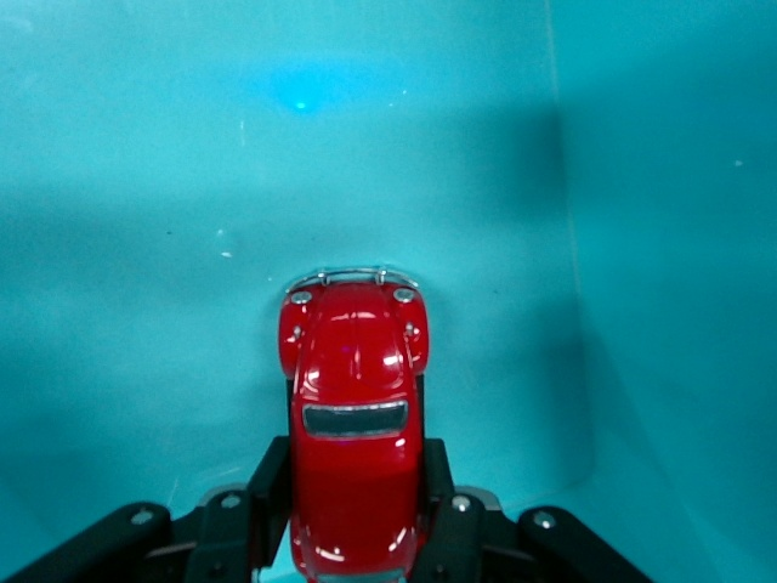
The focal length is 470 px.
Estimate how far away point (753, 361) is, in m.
0.104
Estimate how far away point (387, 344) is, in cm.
12.6
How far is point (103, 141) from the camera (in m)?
0.129
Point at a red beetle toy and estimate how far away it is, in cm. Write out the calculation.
Location: (353, 414)
Endpoints: (289, 425), (423, 425)
Apparent size = 423 - 289 = 134 px
Actual size ~ 3.7 cm
Depth = focal length * actual size / apparent size = 470 * 3.7 / 134 = 13.0 cm
